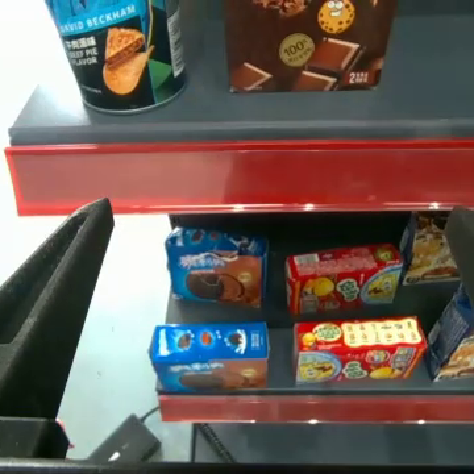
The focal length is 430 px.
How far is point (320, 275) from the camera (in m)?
0.572
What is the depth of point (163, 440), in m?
1.013
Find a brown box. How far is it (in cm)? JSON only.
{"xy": [304, 48], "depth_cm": 23.8}
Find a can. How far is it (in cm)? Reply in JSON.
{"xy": [120, 53], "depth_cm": 23.3}
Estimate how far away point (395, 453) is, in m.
0.868
